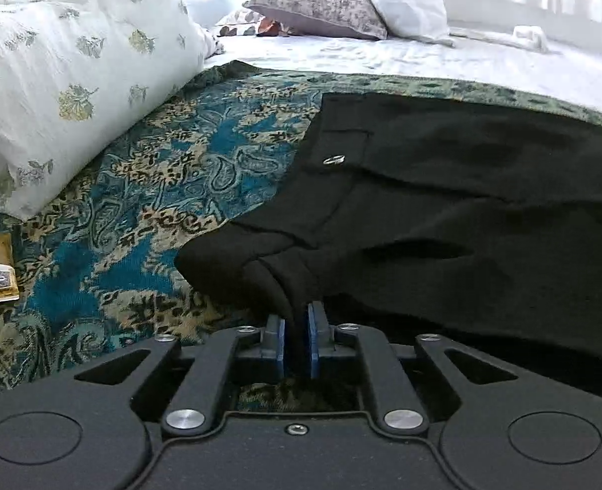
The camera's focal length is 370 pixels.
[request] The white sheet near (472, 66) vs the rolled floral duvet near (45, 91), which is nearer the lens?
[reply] rolled floral duvet
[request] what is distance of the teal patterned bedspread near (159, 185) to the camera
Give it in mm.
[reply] 291
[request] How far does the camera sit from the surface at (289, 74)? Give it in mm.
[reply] 561
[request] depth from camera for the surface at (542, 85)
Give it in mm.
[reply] 538
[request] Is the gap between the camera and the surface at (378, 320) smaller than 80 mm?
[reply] no
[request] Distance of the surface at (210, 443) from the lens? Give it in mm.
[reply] 55
